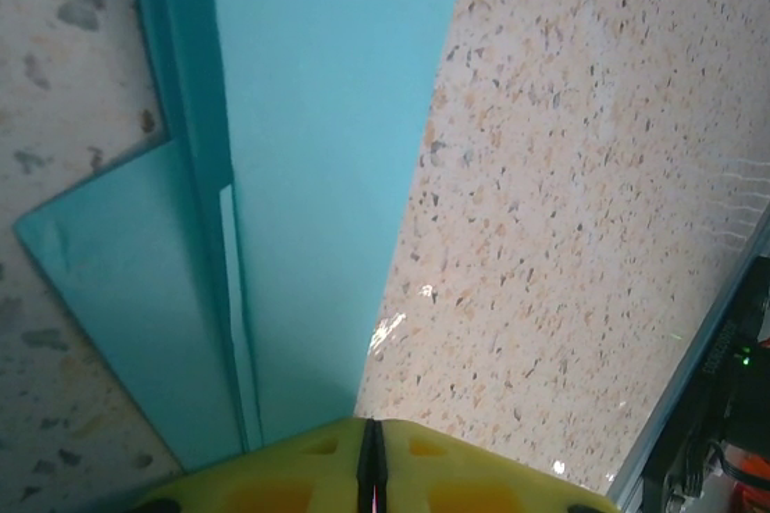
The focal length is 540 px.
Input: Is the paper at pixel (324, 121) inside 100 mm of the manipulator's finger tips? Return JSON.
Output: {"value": true}
